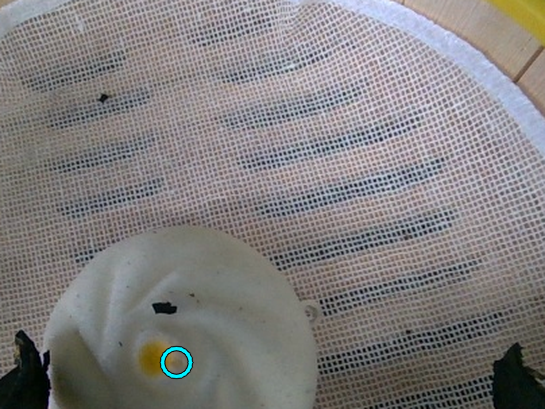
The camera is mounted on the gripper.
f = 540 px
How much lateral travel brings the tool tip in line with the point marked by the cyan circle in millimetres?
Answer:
16 mm to the left.
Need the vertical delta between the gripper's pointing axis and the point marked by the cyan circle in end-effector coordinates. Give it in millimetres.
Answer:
10 mm up.
